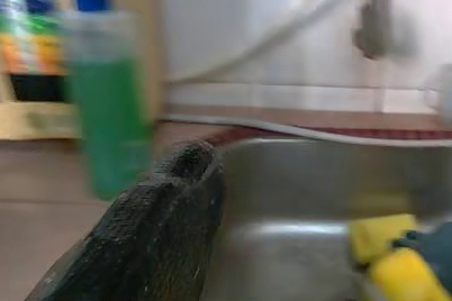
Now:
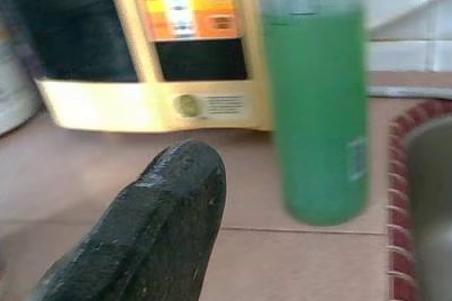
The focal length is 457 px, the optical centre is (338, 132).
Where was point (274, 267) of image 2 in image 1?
[71, 224]
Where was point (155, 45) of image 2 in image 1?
[10, 76]
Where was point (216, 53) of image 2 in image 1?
[55, 83]
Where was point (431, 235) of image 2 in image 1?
[234, 228]
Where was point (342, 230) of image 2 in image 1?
hidden
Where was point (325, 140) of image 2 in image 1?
[111, 142]
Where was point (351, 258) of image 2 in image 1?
hidden
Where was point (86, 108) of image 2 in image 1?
out of view
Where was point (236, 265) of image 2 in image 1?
[44, 223]
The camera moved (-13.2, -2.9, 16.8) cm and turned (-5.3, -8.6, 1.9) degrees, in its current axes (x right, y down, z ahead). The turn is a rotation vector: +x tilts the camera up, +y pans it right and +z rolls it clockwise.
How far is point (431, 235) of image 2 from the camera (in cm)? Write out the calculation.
Same point in image 1: (234, 228)
Lens distortion: small
Without the rotation = (234, 228) rotated by (5.3, 8.6, -1.9) degrees = (308, 185)
Disparity in x = 308 - 431 = -123 px
Pixels from centre = 308 - 338 = -30 px
Depth = (focal length × move right - pixels from centre × move ahead) / disparity = (457 × (-13.2) - (-30) × 16.8) / (-123) = (-6032.4 - (-504)) / (-123) = -5528.4 / (-123) = 44.9 cm
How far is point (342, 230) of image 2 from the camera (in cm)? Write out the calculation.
Same point in image 1: hidden, so can't triangulate
Depth by eye ≈ 28.3 cm
